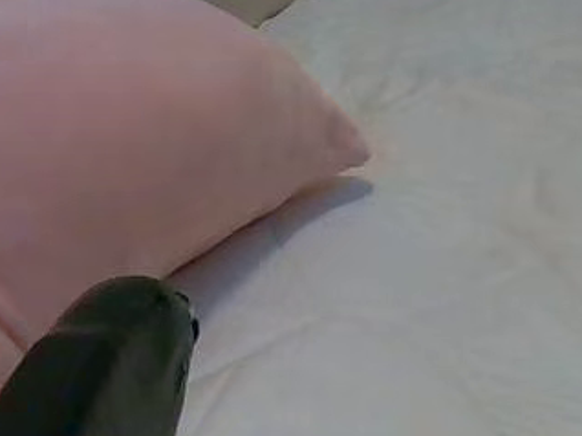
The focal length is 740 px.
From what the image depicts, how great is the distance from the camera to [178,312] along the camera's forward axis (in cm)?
10.1

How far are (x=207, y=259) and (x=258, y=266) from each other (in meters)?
0.03

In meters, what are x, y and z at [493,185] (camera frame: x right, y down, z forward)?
(0.122, -0.019, 0.439)

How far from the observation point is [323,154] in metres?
0.41

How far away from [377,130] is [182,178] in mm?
224

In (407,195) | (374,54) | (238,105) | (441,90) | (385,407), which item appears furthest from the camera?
(374,54)

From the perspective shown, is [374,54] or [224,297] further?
[374,54]

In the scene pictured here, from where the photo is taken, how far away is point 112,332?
8.3 cm

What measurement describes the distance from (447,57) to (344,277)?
318mm

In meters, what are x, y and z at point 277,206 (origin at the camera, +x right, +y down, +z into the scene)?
(-0.007, -0.006, 0.409)

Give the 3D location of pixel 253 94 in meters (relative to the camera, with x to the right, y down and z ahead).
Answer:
(-0.017, -0.058, 0.362)

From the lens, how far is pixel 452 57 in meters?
0.63

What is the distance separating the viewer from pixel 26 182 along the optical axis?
0.29m

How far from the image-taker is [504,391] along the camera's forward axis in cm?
29.6

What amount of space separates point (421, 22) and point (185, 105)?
1.449 ft

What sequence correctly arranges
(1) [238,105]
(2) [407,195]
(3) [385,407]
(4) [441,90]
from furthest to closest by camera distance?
(4) [441,90] > (2) [407,195] > (1) [238,105] > (3) [385,407]

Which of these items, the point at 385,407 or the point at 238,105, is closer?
the point at 385,407

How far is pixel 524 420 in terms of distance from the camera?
281 mm

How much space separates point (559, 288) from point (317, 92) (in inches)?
6.48

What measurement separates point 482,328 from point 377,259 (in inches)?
3.09

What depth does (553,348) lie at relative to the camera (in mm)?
313

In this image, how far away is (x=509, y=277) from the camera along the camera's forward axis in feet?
1.18

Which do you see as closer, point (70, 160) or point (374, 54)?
point (70, 160)
